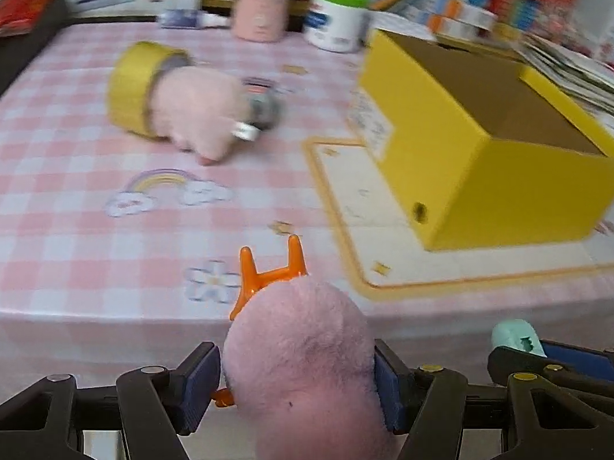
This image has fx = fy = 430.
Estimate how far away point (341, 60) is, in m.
0.655
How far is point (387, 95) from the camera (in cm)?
41.3
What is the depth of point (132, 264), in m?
0.300
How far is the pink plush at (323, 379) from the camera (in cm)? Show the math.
Actual span ≈ 4.2 cm
Endpoints: (234, 400), (372, 368)
Span in pixels = √((372 − 234)² + (400 − 368)²) = 142 px
Distance = focal length × actual span / span in pixels = 430 × 4.2 / 142 = 12.7 cm
